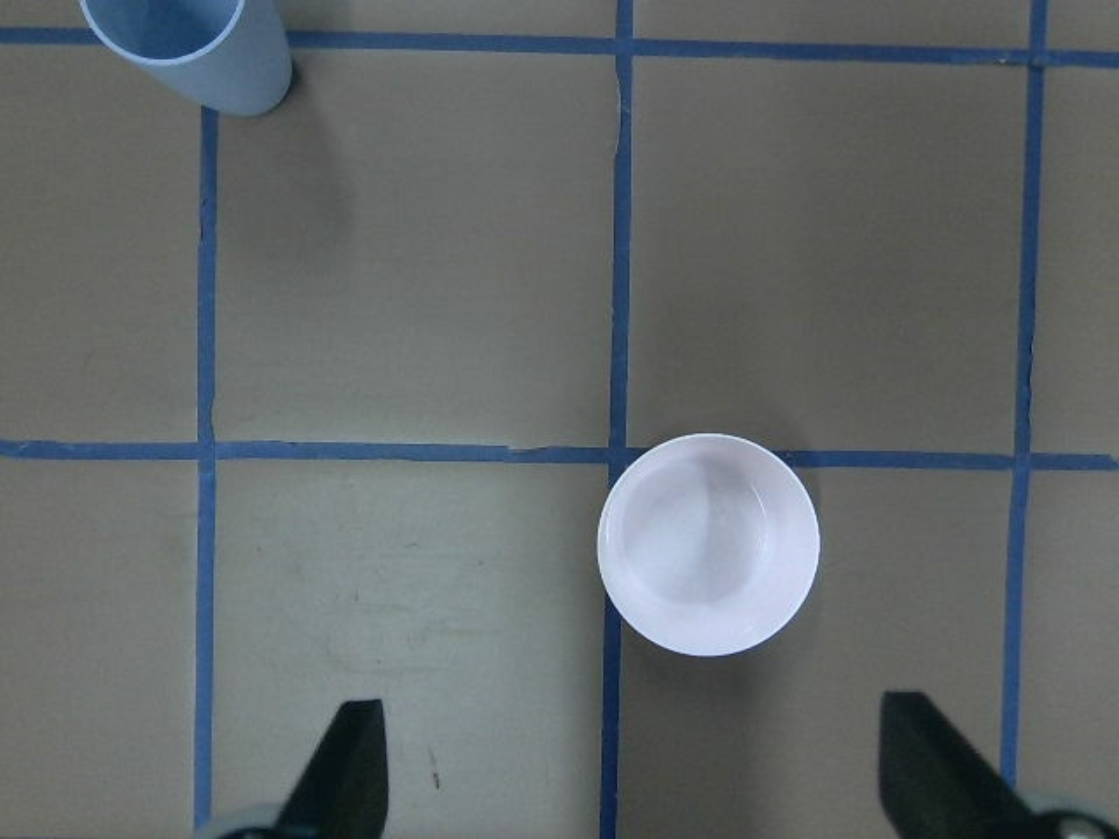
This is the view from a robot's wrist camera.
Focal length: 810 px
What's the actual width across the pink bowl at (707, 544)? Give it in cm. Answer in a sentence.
The pink bowl at (707, 544) has a width of 11.9 cm.
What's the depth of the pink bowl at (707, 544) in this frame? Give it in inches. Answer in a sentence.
Seen from the camera, the pink bowl at (707, 544) lies at a depth of 18.5 in.
